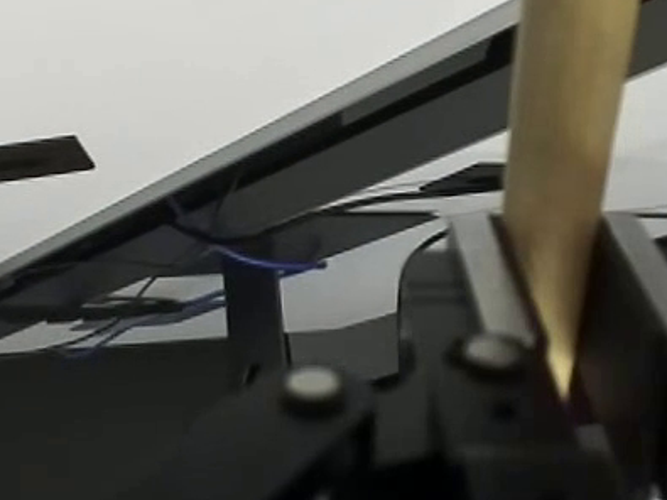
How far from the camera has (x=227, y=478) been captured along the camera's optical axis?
10.7cm

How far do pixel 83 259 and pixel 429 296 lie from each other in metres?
0.97

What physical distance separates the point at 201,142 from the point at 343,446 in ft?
2.27

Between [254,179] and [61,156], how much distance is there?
0.23m

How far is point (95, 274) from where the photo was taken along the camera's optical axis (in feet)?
3.85

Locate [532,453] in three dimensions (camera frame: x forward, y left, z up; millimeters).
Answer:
(106, -17, -17)

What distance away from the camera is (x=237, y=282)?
1197 mm

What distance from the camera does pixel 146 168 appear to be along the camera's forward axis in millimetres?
843

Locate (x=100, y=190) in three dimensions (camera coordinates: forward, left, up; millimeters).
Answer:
(888, 168, 44)

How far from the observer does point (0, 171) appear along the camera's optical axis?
0.80 m

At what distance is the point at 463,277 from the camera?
15.4 centimetres

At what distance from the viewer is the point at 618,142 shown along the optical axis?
3.183 ft

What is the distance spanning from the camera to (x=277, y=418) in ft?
0.38

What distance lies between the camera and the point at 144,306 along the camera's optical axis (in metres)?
1.45

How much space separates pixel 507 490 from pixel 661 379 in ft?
0.15

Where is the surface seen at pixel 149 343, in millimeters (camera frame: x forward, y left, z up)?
(1881, 278, -140)

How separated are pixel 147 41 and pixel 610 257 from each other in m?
0.47
